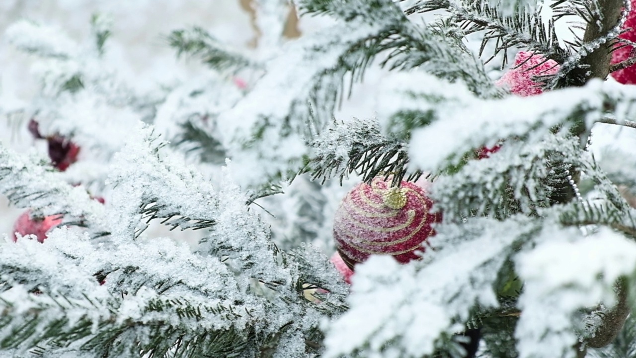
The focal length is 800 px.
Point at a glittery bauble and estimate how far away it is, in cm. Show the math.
Pixel: (383, 222)
Edges: (333, 233), (438, 214)
Size in pixels = √((438 − 333)² + (233 − 214)²) = 107 px
Real size ≈ 9.0 cm
Distance = focal length × real size ÷ size in pixels = 800 × 9.0 ÷ 107 = 67.3 cm
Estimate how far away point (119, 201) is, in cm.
61.0
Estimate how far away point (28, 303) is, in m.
0.469
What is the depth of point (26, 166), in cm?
67.7
